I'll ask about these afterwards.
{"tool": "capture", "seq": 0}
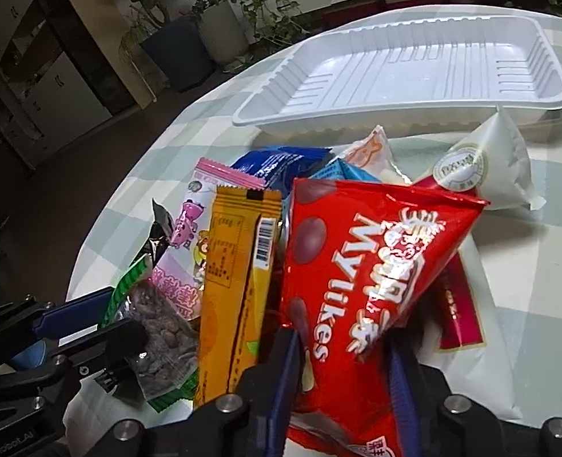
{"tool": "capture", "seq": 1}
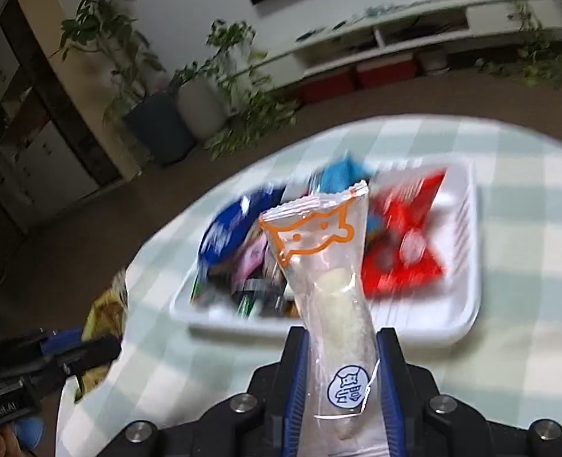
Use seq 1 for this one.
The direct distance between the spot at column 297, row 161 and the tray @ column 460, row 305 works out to 34 centimeters.
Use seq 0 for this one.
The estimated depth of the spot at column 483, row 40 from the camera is 28 centimeters.
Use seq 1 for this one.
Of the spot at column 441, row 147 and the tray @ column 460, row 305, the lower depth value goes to the tray @ column 460, row 305.
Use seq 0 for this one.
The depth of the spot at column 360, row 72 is 34 centimeters.
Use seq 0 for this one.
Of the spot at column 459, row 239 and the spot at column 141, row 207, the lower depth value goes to the spot at column 459, row 239.
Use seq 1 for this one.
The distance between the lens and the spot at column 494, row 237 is 24 centimeters.
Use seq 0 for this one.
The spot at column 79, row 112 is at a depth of 311 centimeters.
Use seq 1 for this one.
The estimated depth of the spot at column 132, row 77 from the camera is 218 centimeters.
